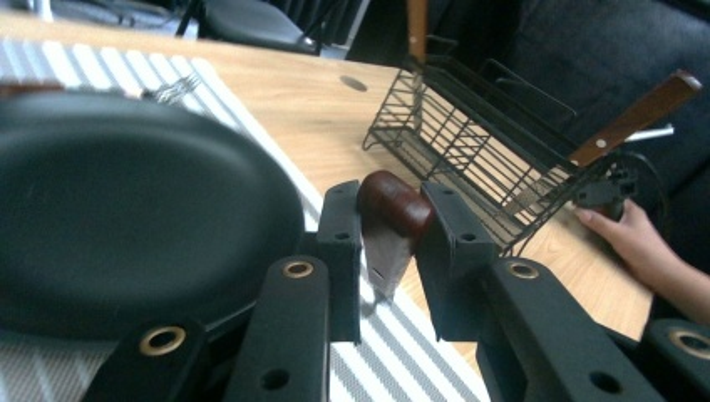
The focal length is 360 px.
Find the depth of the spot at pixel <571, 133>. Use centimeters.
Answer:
131.0
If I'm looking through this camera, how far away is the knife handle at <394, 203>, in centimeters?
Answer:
8.9
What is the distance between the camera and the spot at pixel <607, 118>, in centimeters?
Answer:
123.5
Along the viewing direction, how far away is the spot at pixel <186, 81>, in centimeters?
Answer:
38.9
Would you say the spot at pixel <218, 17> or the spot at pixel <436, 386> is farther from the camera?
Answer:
spot at pixel <218, 17>
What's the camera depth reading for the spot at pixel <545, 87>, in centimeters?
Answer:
136.1
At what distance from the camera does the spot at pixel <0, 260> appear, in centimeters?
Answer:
18.0
